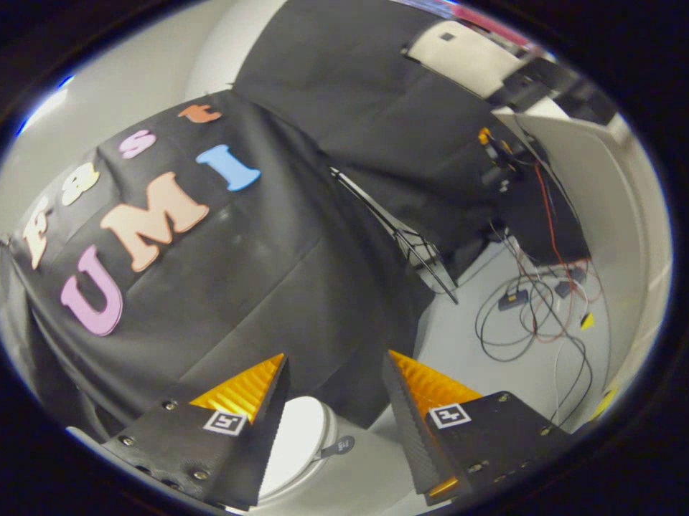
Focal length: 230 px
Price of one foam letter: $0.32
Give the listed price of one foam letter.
$0.32
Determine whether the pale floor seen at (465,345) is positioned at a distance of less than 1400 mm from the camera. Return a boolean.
True
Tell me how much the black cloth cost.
Can't tell from the photo.
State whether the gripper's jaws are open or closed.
Open
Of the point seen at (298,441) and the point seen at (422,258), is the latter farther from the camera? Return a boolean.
True
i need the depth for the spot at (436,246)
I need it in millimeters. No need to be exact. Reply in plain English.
From the lens, the spot at (436,246) is about 1309 mm away.
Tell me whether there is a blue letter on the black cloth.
Yes, there is.
